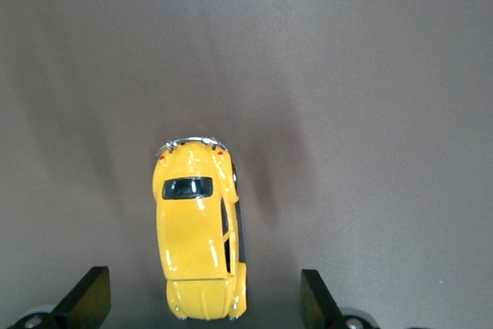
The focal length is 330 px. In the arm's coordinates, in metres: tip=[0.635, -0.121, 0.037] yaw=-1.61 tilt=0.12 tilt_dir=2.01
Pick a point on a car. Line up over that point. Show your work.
Car: at (200, 236)
Going straight down, the gripper lands at: (209, 273)
Error right in the picture ≈ -0.004 m
Error up in the picture ≈ 0.020 m
Picture right, in the arm's axes = (cos(yaw), sin(yaw)) = (cos(-1.61), sin(-1.61)) = (-0.039, -0.999)
Picture up, in the arm's axes = (-sin(yaw), cos(yaw)) = (0.999, -0.039)
Move = error right × picture right + error up × picture up = -0.004 × (-0.039, -0.999) + 0.020 × (0.999, -0.039) = (0.020, 0.003) m
New position = tip + move = (0.635, -0.121) + (0.020, 0.003) = (0.655, -0.118) m
Length of the move = √(0.020² + 0.003²) = 0.02022 m
Lined up to begin with (within 0.02 m)? 0.02022 ≥ 0.02, so no
